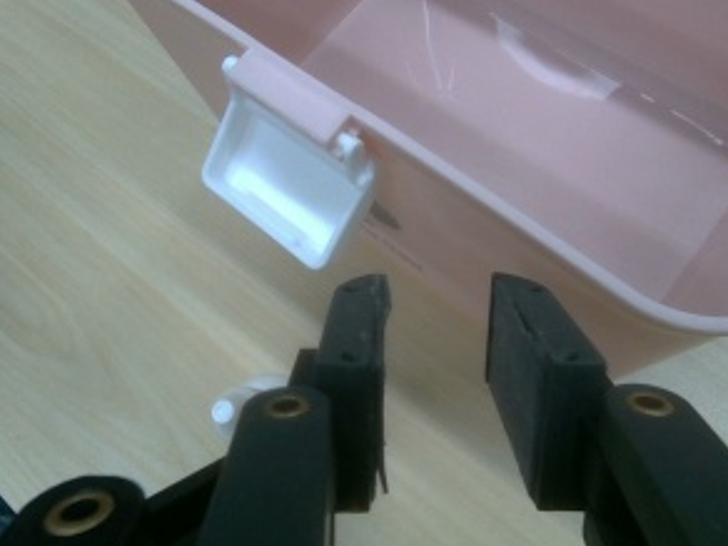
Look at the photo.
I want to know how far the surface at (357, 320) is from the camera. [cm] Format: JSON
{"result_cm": 8.4}
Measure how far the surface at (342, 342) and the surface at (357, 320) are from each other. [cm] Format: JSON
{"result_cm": 0.7}
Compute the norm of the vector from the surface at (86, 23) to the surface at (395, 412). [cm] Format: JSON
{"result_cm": 28.1}
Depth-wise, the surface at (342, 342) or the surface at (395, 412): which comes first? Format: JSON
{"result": "surface at (342, 342)"}
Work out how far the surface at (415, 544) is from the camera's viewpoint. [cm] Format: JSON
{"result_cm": 20.3}
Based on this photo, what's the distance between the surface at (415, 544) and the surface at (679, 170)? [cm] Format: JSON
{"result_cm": 19.0}
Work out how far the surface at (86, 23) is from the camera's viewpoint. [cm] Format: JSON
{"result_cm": 31.8}
